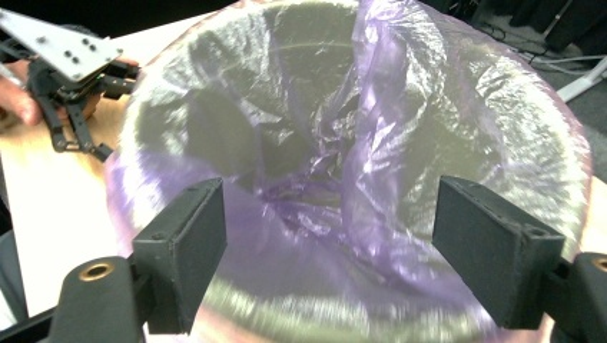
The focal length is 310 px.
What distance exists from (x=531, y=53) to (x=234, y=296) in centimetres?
212.0

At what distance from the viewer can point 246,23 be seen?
7.73 inches

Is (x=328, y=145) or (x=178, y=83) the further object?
(x=328, y=145)

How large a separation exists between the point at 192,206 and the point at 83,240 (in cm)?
30.7

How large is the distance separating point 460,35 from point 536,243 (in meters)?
0.174

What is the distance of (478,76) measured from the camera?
183 millimetres

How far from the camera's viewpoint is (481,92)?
0.180 m

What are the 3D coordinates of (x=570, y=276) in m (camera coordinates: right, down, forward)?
(0.052, 0.021, 0.060)

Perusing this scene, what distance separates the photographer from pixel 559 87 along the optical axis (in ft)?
4.955

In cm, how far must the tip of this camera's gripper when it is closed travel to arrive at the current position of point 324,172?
14.1

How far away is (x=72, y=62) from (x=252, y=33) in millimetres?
201

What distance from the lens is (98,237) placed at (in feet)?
1.024

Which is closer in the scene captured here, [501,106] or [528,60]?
[501,106]

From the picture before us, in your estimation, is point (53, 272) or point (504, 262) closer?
point (504, 262)

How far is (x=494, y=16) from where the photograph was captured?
6.121 ft

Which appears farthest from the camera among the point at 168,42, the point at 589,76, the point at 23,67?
the point at 589,76

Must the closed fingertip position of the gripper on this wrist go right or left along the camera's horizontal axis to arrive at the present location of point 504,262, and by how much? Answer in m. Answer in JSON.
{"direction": "right", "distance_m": 0.036}

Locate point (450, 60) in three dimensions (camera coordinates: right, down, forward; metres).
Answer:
(0.091, -0.068, 0.191)

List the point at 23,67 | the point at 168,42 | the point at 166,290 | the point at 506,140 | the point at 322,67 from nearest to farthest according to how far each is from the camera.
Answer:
the point at 166,290 < the point at 506,140 < the point at 322,67 < the point at 23,67 < the point at 168,42

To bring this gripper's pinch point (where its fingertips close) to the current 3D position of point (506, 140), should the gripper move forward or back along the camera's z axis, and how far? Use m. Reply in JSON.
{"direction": "forward", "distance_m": 0.053}

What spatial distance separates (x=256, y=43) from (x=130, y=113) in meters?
0.093

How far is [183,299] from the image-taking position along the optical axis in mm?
67

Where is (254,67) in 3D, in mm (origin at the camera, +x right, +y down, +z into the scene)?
(-31, -67, 199)

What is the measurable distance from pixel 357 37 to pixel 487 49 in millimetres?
85

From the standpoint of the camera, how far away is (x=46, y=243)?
0.305 metres

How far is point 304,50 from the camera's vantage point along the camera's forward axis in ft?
0.723

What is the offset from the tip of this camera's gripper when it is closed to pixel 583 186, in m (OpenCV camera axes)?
(0.108, 0.000, 0.017)
